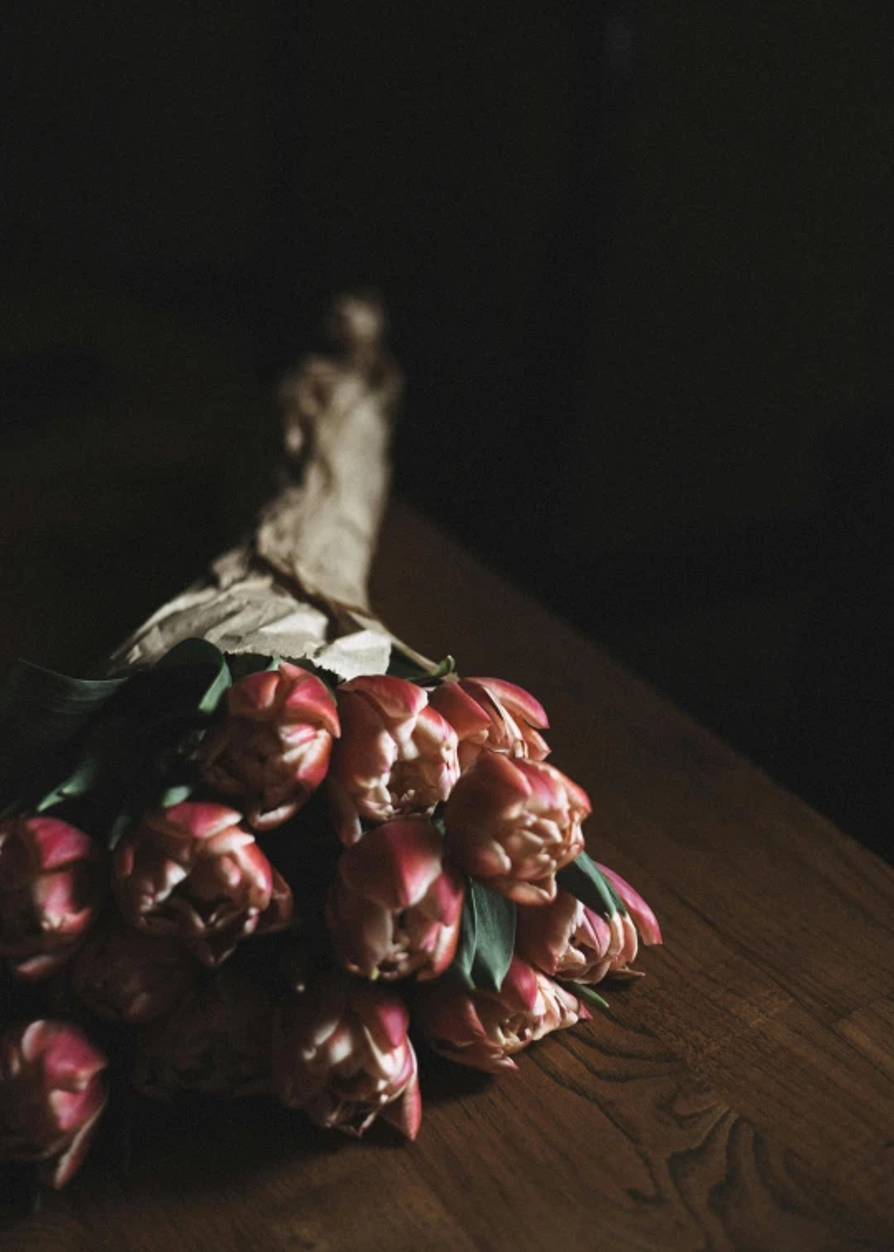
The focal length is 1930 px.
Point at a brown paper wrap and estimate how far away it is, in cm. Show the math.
Pixel: (305, 524)
Endpoints: (259, 653), (381, 308)
Size in pixels = sqrt((381 - 259)^2 + (653 - 308)^2) = 366 px
Real size ≈ 19.2 cm
Distance = focal length * real size / size in pixels = 1930 * 19.2 / 366 = 101.2 cm
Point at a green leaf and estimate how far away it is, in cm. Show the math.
Pixel: (484, 938)
Endpoints: (480, 989), (489, 888)
Size in pixels = sqrt((489 - 480)^2 + (989 - 888)^2) = 101 px
Real size ≈ 3.4 cm
Distance = focal length * real size / size in pixels = 1930 * 3.4 / 101 = 65.0 cm
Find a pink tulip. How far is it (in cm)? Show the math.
Pixel: (199, 880)
Endpoints: (120, 843), (288, 923)
Size in pixels = sqrt((288 - 120)^2 + (923 - 843)^2) = 186 px
Real size ≈ 5.9 cm
Distance = focal length * real size / size in pixels = 1930 * 5.9 / 186 = 61.2 cm
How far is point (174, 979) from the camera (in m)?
0.631
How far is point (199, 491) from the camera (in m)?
1.241
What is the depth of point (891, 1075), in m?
0.714
